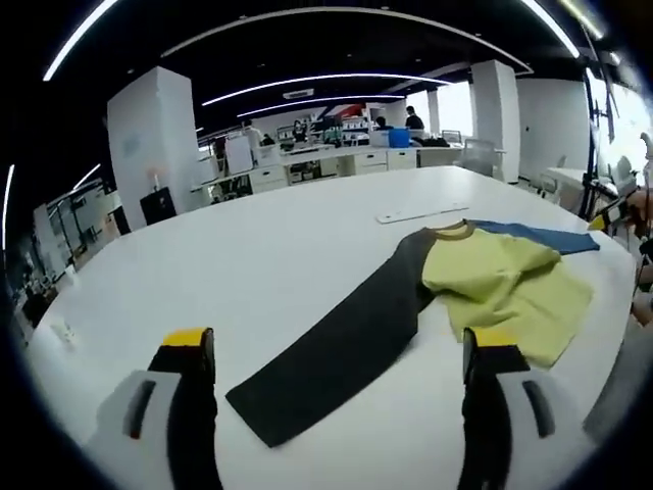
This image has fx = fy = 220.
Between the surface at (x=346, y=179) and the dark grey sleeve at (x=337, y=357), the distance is 34 inches.
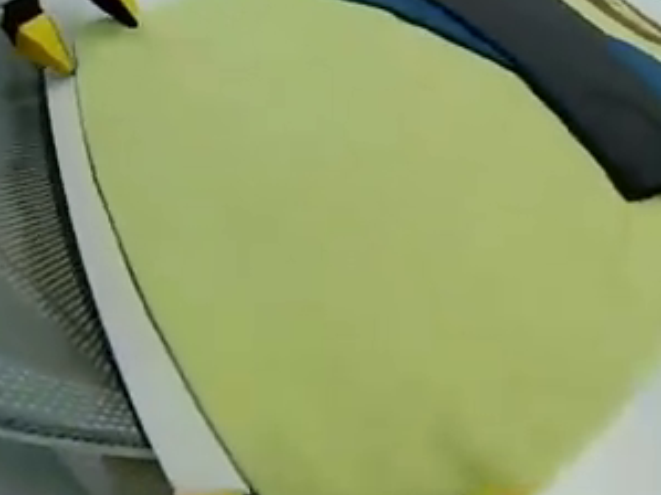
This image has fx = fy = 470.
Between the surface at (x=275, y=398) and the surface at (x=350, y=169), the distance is 4 inches.
